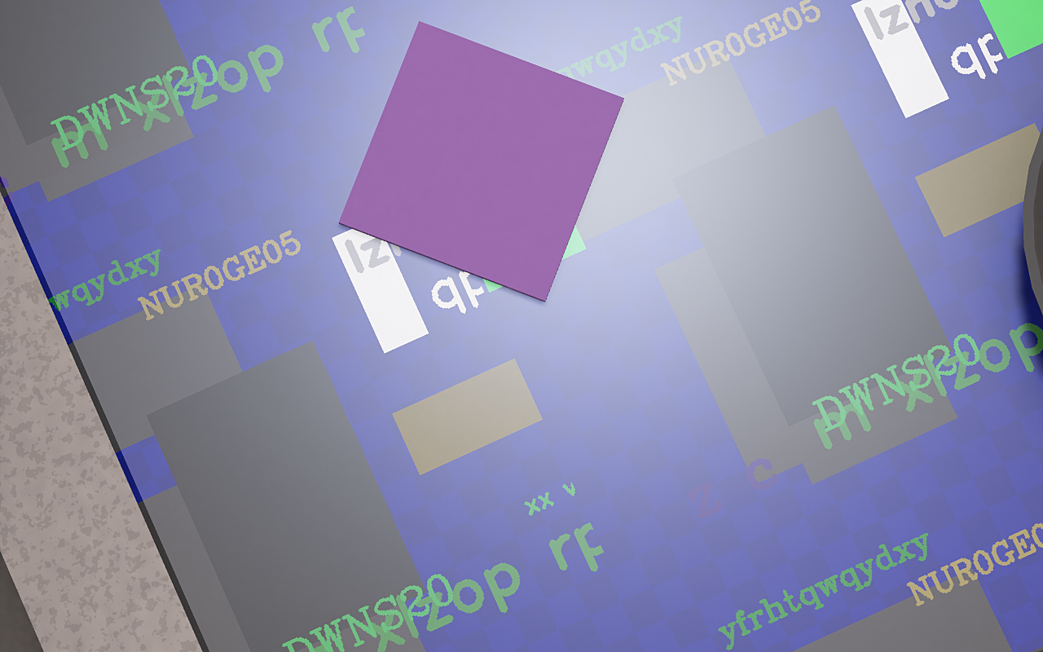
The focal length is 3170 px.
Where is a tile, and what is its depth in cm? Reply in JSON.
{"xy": [481, 161], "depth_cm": 92.3}
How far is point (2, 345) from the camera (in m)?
1.711
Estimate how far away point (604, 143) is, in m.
0.924
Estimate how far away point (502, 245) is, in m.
0.920
